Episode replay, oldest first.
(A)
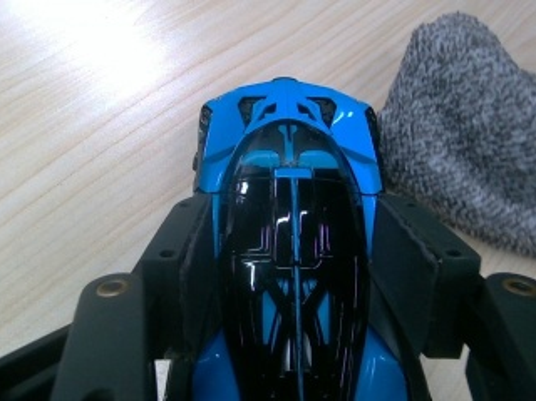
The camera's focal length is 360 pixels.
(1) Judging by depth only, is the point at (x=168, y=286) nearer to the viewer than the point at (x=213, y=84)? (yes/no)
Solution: yes
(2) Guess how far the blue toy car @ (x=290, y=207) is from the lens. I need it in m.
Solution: roughly 0.095 m
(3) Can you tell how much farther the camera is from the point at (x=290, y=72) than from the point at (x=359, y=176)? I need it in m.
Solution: roughly 0.057 m
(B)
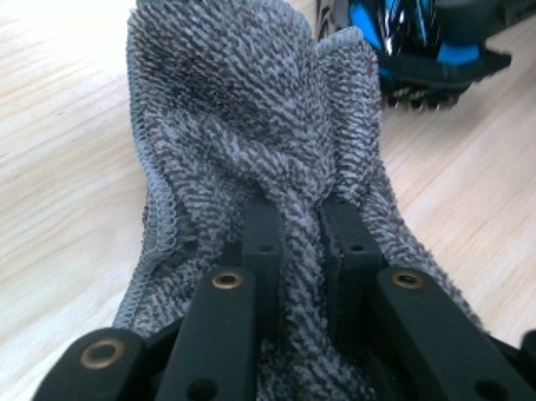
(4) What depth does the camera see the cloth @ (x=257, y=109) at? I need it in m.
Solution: roughly 0.088 m
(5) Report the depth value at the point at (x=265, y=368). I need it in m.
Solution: roughly 0.078 m
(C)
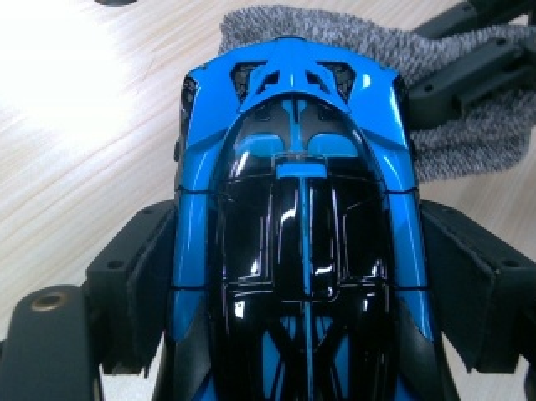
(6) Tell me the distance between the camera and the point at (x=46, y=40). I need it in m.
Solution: roughly 0.294 m
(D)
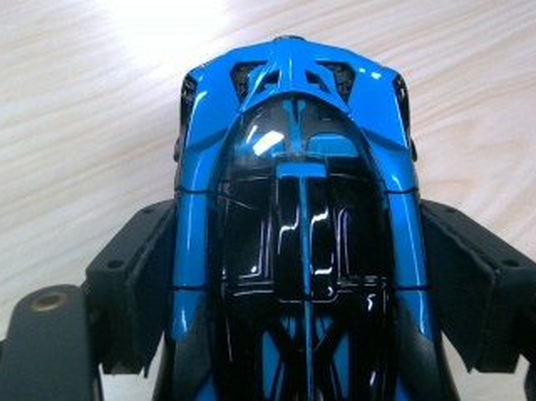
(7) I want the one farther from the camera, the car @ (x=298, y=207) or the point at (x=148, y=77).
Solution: the point at (x=148, y=77)
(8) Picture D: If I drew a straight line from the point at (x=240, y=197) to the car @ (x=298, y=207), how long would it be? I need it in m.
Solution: roughly 0.014 m
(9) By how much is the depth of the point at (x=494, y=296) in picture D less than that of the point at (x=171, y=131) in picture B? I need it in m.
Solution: 0.031 m
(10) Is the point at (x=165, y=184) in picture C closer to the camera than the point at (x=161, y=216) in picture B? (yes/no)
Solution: no
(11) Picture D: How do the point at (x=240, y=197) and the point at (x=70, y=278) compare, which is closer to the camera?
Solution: the point at (x=240, y=197)
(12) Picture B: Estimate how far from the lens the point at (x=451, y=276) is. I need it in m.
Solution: roughly 0.133 m
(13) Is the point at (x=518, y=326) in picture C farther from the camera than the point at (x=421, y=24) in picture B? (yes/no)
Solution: no
